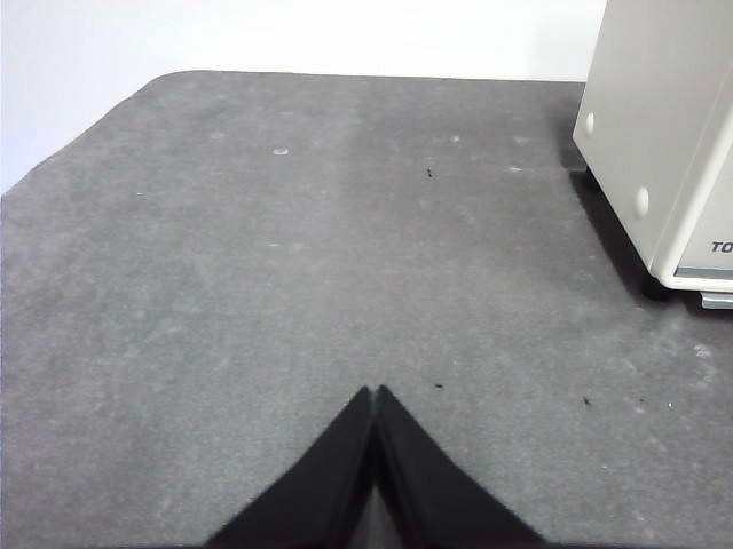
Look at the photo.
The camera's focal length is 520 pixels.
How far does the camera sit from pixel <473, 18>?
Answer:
26.2 in
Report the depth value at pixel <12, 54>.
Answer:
27.2 in
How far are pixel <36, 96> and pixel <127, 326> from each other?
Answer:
23.8 in
